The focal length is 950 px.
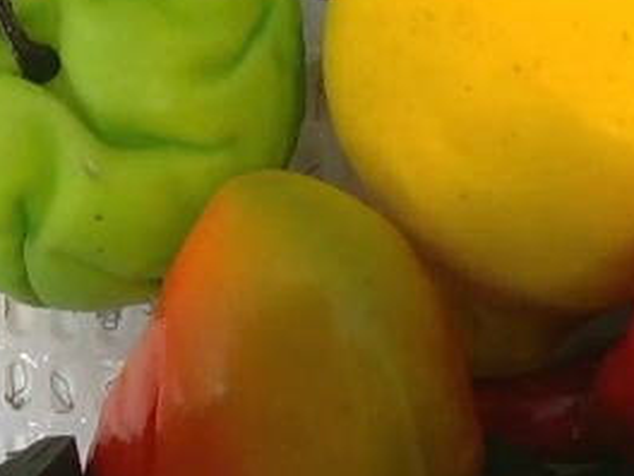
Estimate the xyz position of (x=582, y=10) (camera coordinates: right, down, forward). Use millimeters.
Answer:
(29, -25, 109)

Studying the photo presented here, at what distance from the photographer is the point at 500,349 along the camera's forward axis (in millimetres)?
134

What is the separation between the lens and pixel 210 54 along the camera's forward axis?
0.118 meters

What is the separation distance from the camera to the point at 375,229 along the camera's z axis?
0.376ft

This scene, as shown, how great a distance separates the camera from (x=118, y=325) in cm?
19.0

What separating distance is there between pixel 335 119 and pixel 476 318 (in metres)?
0.033

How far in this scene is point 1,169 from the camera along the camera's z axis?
0.119m

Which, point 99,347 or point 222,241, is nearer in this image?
point 222,241

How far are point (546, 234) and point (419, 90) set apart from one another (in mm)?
23

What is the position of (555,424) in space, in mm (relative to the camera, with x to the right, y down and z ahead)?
(34, 26, 133)

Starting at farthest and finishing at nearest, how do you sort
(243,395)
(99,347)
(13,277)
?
(99,347), (13,277), (243,395)

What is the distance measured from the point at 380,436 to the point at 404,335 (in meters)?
0.012

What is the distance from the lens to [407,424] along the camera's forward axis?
0.110 metres

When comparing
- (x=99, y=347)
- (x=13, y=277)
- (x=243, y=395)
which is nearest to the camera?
(x=243, y=395)

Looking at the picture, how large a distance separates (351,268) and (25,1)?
51mm

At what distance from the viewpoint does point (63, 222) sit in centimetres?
12.0

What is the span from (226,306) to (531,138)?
39 mm

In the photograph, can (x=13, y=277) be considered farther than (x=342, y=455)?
Yes

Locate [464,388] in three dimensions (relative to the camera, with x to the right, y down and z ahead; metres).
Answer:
(0.019, 0.019, 0.119)

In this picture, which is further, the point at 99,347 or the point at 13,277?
the point at 99,347

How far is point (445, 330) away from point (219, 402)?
3.0 centimetres

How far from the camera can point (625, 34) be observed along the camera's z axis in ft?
0.355

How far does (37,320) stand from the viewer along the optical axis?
19.1 centimetres
